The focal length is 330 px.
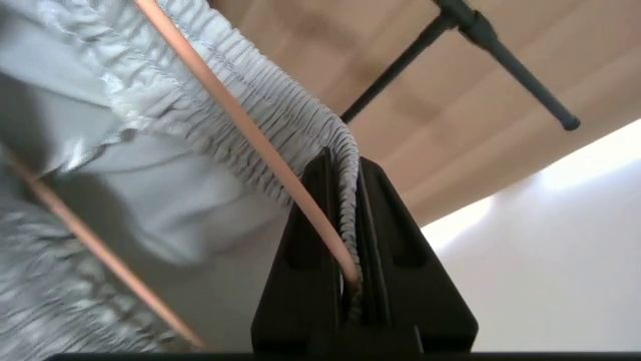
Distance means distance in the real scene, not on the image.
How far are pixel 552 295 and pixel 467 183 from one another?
405mm

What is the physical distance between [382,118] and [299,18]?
1.248 feet

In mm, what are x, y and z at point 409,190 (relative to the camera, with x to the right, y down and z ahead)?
(331, 33, 1172)

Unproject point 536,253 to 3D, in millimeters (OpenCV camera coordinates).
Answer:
(611, 202, 894)

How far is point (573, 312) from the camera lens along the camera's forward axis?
2.578ft

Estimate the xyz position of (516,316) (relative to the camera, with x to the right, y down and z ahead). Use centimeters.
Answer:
(55.3, 37.6, 88.8)

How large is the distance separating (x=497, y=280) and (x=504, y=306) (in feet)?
0.24

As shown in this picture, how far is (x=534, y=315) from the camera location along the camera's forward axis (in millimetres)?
854

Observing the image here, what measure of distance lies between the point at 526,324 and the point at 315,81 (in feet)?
2.84

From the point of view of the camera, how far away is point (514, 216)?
3.207 feet

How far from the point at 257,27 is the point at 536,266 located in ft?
3.13

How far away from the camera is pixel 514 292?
912 millimetres

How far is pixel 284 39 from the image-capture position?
75.9cm

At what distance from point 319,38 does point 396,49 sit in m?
0.19

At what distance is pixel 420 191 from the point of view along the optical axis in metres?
1.17

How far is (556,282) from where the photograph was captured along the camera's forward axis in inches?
32.86

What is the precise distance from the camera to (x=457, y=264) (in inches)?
42.70

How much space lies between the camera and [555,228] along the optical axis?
34.23 inches
